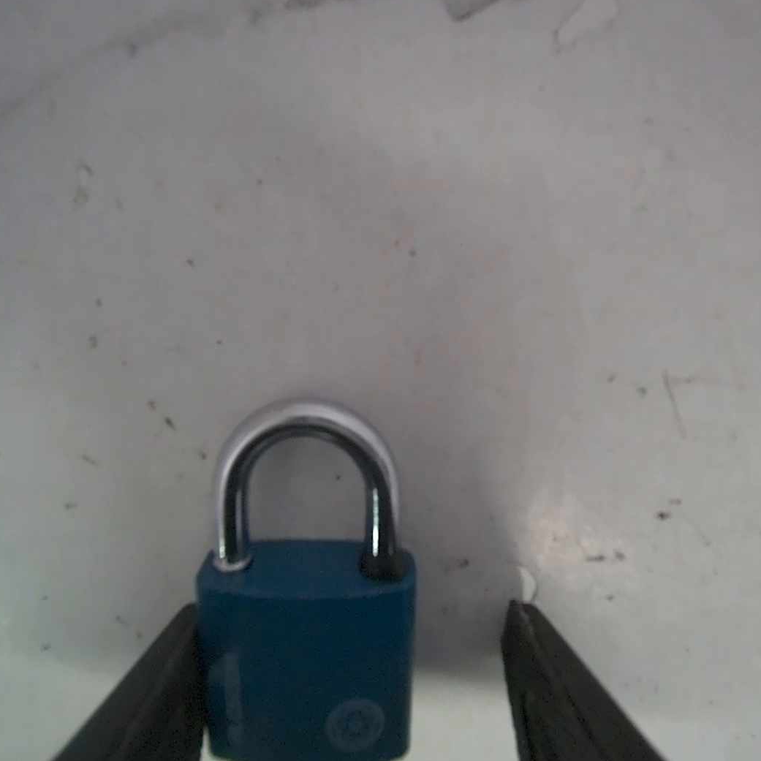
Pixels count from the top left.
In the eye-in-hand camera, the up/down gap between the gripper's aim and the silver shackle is 4.0 cm up.
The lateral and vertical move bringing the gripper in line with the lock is 0.9 cm to the left and 2.0 cm up.
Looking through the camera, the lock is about 7.8 cm away.
